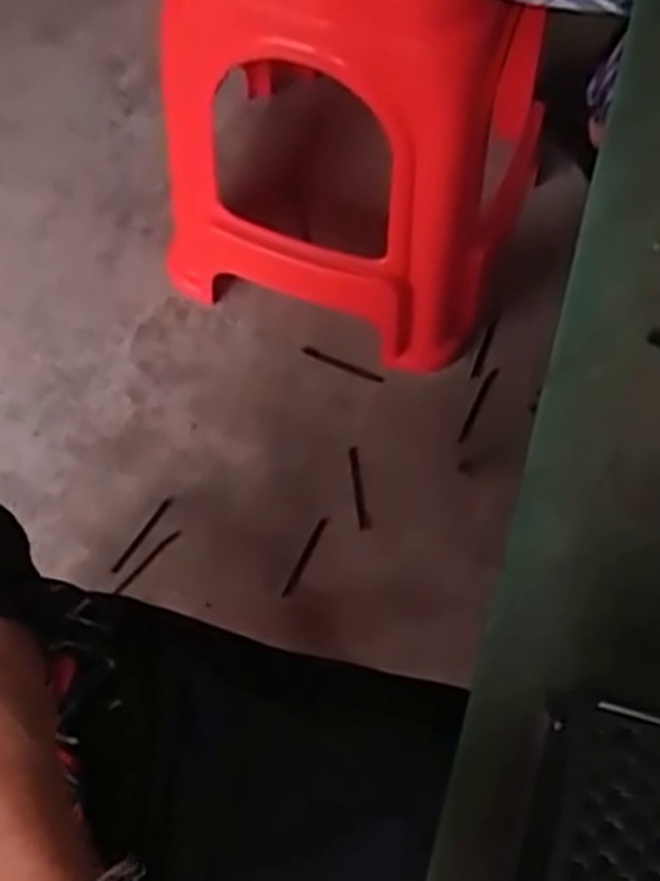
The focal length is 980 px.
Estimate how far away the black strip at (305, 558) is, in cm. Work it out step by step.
Opposite edges: (324, 517), (284, 600)
Actual size ≈ 10.4 cm
Size in pixels = √((324 - 284)² + (600 - 517)²) = 92 px
Distance = focal length · actual size / size in pixels = 980 · 10.4 / 92 = 110.8 cm
